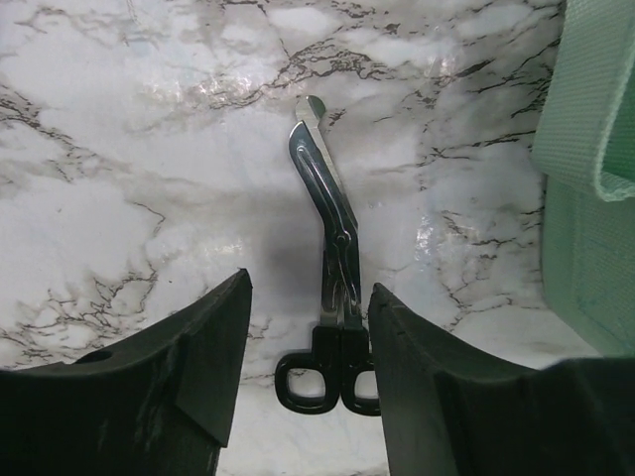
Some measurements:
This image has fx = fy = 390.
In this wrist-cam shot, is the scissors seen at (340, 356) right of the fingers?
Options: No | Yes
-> Yes
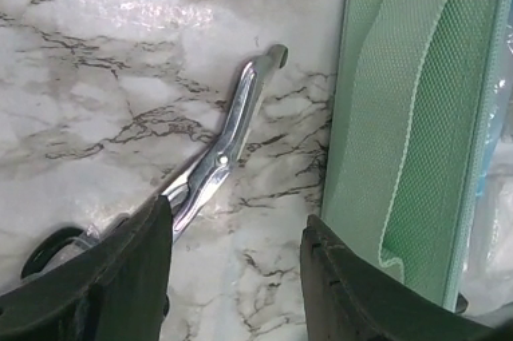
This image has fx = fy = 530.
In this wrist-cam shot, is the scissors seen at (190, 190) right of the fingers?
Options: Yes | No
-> No
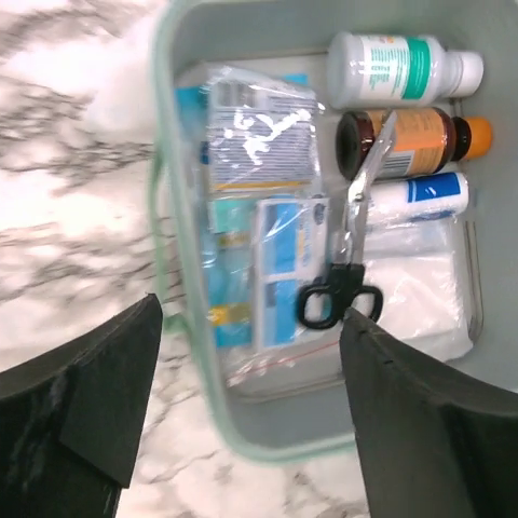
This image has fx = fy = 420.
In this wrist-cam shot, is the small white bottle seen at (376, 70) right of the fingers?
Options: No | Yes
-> Yes
